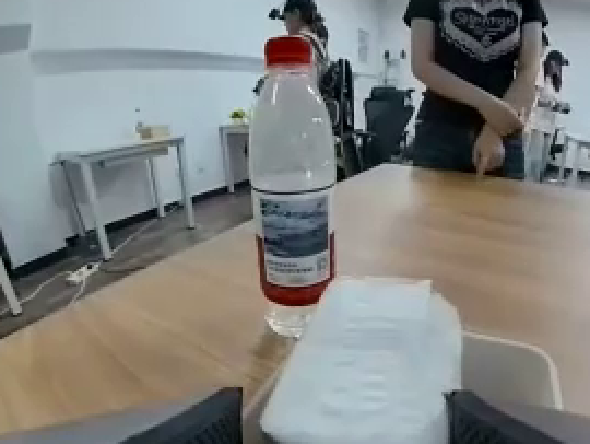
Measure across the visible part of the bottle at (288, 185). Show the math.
True span ~ 5.8 cm
Edges: (253, 188), (334, 182)
Span in the image = sqrt((334 - 253)**2 + (188 - 182)**2) = 81 px
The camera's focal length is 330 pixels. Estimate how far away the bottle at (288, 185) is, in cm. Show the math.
Distance from the camera = focal length * true span / span in the image = 330 * 5.8 / 81 = 23.6 cm
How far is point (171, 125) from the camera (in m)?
2.649
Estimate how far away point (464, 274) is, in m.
0.359
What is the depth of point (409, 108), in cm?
260.8
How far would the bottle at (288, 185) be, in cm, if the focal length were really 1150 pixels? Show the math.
Distance from the camera = focal length * true span / span in the image = 1150 * 5.8 / 81 = 82.3 cm
